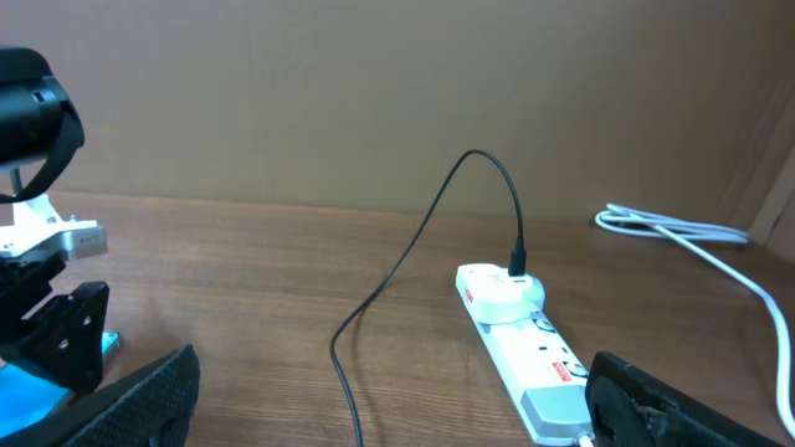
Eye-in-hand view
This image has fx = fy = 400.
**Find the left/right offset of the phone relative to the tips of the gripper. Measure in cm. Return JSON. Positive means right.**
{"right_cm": -25.7}

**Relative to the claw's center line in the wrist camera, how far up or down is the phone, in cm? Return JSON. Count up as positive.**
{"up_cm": -15.9}

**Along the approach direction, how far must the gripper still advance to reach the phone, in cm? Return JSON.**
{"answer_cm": 13.2}

